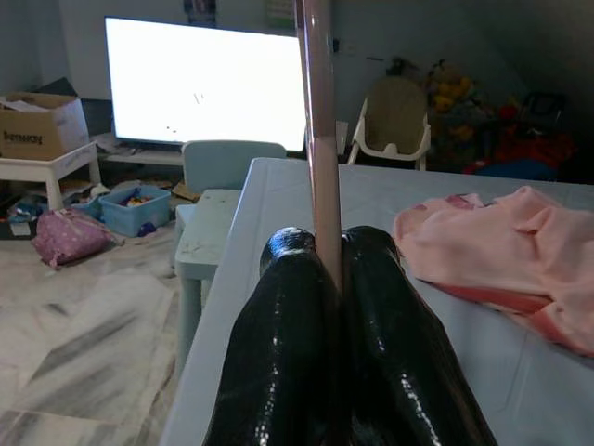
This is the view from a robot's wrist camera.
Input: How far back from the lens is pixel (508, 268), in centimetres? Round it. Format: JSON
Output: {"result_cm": 30}
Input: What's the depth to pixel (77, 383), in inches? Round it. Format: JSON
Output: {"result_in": 42}
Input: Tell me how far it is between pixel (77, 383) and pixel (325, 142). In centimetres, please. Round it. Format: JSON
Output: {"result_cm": 126}
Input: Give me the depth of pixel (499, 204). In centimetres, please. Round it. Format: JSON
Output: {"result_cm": 34}
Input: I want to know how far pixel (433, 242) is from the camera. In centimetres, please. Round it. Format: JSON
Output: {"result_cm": 35}
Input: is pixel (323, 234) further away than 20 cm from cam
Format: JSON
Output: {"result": false}
